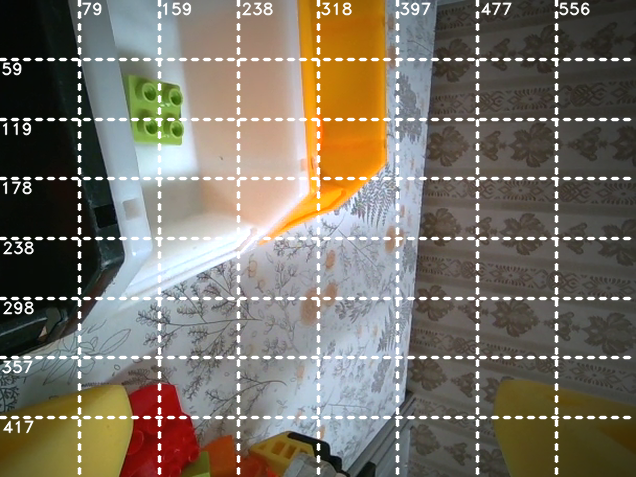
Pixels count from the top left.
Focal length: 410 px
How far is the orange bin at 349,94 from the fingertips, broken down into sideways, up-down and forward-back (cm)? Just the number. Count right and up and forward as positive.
[3.1, 4.4, 26.8]

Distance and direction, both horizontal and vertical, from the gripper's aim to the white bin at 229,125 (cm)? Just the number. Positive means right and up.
[-4.6, 3.4]

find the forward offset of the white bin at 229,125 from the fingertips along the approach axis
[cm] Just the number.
17.7

